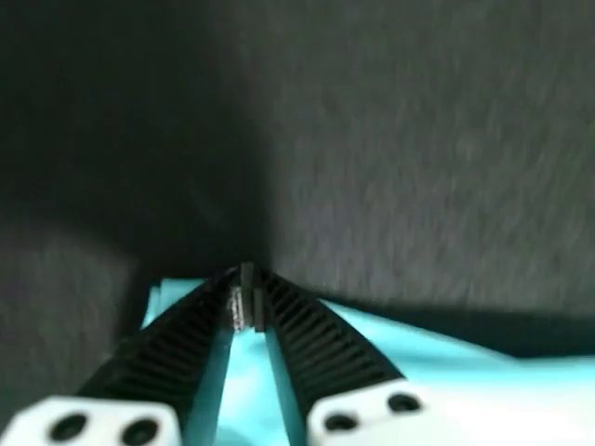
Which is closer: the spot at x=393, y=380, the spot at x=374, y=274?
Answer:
the spot at x=393, y=380
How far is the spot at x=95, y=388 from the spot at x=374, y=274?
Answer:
approx. 0.092 m
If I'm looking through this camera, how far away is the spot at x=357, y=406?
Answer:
approx. 0.075 m
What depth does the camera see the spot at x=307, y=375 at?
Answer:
approx. 0.085 m
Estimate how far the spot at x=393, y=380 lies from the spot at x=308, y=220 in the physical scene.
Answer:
approx. 0.065 m
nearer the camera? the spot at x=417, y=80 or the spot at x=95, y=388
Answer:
the spot at x=95, y=388
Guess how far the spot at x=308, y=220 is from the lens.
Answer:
approx. 0.137 m
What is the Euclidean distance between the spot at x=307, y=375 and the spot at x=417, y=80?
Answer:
approx. 0.091 m
